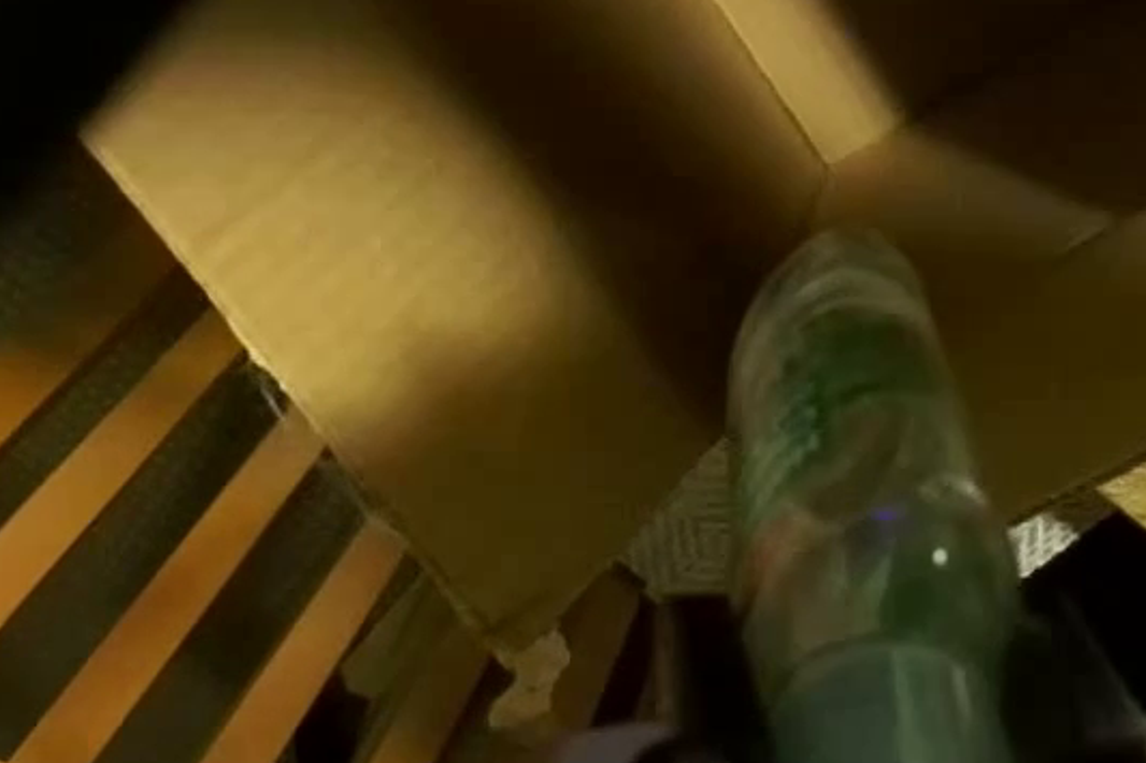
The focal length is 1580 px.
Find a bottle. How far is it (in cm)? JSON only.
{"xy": [880, 583], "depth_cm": 16.0}
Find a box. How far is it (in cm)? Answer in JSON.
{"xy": [422, 211], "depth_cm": 35.6}
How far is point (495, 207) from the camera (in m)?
0.370
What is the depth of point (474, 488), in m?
0.361
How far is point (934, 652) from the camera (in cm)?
15.2
